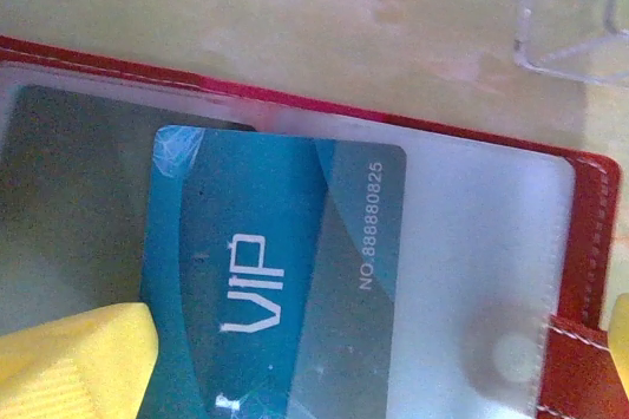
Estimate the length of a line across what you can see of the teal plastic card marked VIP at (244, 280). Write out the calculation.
True span ≈ 5.1 cm
Edge pixels: (143, 272), (393, 293)
Span in pixels = sqrt((393 - 143)^2 + (293 - 272)^2) = 251 px
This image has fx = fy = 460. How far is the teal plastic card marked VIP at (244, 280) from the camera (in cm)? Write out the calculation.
Depth = focal length * true span / span in pixels = 460 * 5.1 / 251 = 9.3 cm
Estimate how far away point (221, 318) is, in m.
0.092
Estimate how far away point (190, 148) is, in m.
0.095
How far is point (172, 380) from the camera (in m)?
0.091
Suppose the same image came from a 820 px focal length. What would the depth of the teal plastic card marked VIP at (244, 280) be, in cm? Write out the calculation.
Depth = focal length * true span / span in pixels = 820 * 5.1 / 251 = 16.7 cm
